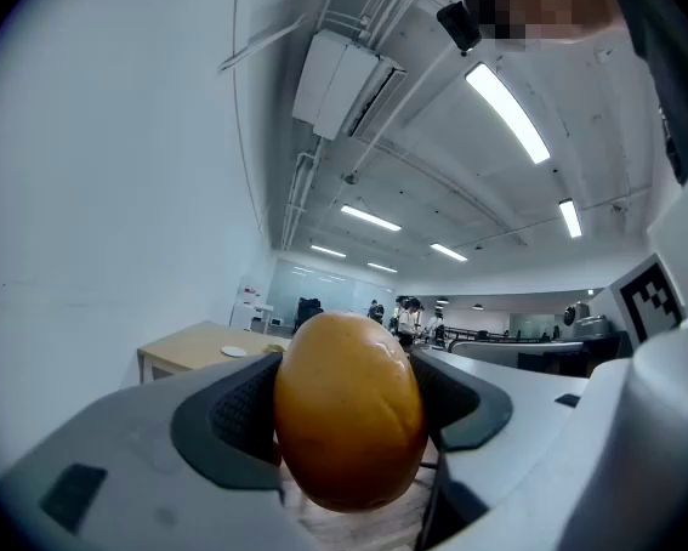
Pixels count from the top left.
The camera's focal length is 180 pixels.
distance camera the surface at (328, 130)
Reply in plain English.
Close to 4.9 ft.
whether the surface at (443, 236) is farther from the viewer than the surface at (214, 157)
yes
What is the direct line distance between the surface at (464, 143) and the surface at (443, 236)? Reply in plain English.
Close to 10.0 ft.
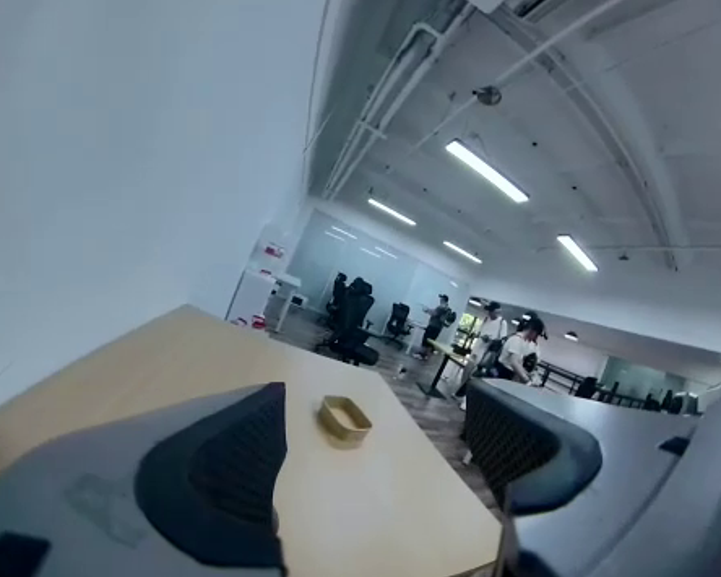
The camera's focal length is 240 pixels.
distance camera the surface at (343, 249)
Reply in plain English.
Close to 15.9 ft.
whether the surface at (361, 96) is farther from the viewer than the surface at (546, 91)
yes
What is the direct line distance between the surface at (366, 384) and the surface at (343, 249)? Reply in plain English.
Close to 13.1 ft.
